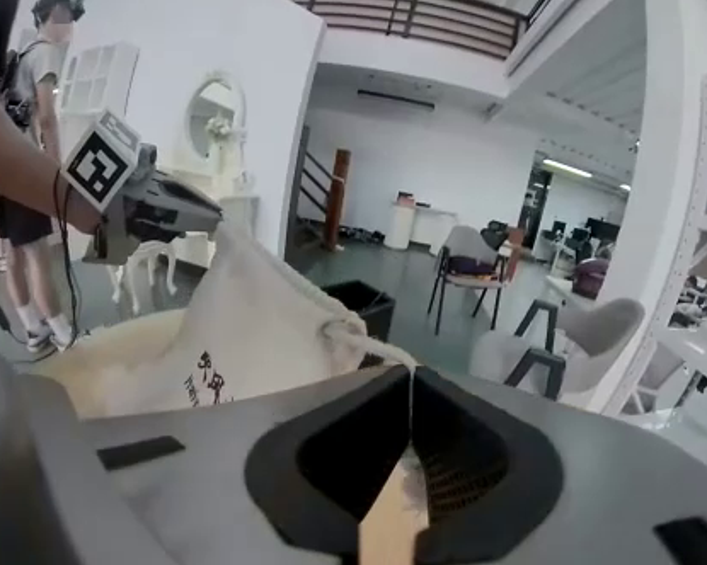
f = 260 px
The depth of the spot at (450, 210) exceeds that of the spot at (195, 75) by 2.3 m.
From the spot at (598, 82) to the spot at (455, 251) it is 2.4 m.
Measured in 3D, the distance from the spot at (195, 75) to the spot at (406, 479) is 2.5 m.
